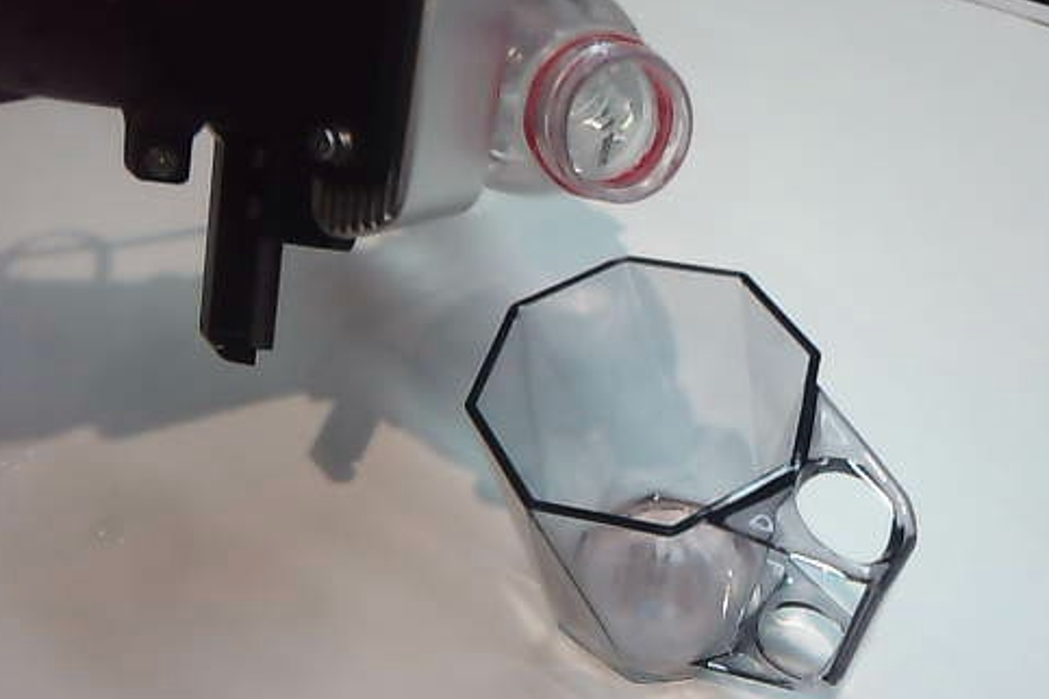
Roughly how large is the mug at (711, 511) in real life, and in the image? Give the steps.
Real size ≈ 12.6 cm
Opposite edges: (600, 265), (790, 686)
Apparent size = √((790 − 600)² + (686 − 265)²) = 462 px
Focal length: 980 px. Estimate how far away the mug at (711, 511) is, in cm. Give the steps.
Depth = focal length × real size / apparent size = 980 × 12.6 / 462 = 26.7 cm
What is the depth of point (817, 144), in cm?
43.4
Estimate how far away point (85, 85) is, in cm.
21.5
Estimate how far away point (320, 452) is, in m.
0.334
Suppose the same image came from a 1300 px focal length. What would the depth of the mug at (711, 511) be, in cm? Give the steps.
Depth = focal length × real size / apparent size = 1300 × 12.6 / 462 = 35.5 cm
